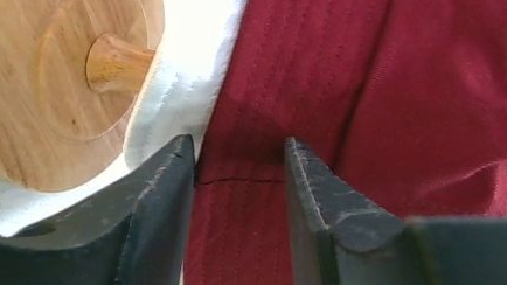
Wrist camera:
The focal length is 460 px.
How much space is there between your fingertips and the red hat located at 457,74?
0.071 metres.

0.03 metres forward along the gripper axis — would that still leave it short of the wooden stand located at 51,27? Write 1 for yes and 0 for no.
1

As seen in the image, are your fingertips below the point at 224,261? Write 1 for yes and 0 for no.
0.

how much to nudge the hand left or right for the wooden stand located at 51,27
Left by 0.091 metres.

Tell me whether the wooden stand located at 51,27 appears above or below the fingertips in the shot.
Above.

